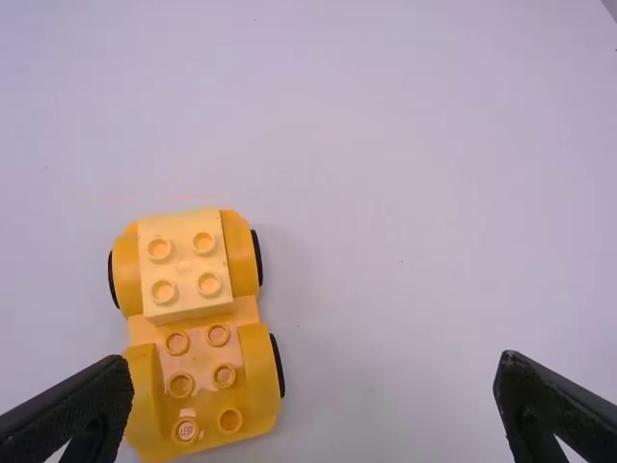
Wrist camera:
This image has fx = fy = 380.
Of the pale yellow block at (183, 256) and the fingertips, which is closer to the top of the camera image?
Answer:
The pale yellow block at (183, 256)
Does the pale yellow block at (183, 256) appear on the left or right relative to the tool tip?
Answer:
Left
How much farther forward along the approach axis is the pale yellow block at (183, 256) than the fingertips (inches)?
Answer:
Around 2.1 inches
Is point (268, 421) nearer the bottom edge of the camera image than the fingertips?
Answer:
Yes
